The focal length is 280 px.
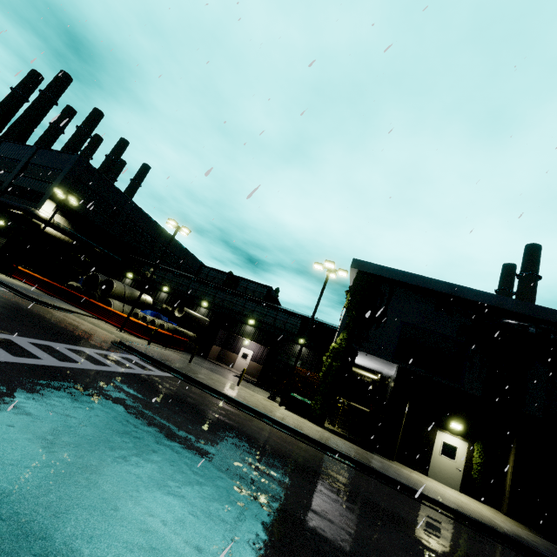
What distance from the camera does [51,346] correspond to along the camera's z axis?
10.5 metres

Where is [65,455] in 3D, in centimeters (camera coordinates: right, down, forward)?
(-352, 293, 461)

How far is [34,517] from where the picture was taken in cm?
327

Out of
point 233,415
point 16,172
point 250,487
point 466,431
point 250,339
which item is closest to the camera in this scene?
point 250,487

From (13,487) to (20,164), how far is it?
44660 mm

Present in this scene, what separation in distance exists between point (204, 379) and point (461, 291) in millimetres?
15939

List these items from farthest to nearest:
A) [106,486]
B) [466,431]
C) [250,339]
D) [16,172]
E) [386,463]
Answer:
[16,172], [250,339], [466,431], [386,463], [106,486]

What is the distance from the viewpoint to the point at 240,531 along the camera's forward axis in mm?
4566

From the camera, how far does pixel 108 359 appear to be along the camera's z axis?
1230 cm

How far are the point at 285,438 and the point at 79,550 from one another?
951 centimetres

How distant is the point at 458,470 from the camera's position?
1456 centimetres

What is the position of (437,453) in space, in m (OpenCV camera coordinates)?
(8.56, 9.46, 15.02)

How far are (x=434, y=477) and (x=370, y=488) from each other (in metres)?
7.83

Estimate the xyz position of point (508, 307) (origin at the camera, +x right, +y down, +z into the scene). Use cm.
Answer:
(1301, 165, 1574)

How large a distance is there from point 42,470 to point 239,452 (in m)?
5.03

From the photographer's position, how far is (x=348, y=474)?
1020 cm

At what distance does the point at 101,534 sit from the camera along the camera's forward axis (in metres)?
3.42

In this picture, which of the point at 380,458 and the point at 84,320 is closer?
the point at 380,458

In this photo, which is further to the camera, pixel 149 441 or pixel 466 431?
pixel 466 431

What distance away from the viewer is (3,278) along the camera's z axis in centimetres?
2302

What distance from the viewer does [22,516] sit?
10.6 feet

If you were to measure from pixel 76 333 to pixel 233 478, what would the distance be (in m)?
13.1

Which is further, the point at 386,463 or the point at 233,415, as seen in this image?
the point at 386,463
